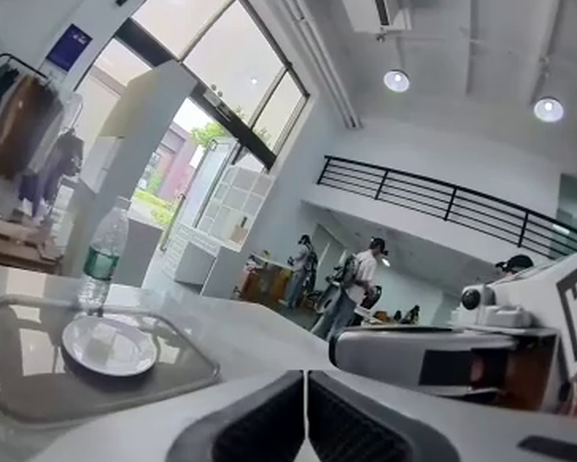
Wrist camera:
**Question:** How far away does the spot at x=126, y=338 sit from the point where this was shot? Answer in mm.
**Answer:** Approx. 361 mm

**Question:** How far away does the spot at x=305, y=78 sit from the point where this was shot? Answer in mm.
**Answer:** Approx. 4709 mm

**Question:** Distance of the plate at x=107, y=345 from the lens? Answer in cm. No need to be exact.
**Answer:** Approx. 32 cm

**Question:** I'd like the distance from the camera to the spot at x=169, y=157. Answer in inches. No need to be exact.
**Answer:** Approx. 151 in

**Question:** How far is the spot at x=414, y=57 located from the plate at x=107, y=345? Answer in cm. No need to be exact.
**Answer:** Approx. 640 cm

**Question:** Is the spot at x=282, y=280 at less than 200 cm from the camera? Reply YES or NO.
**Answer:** NO

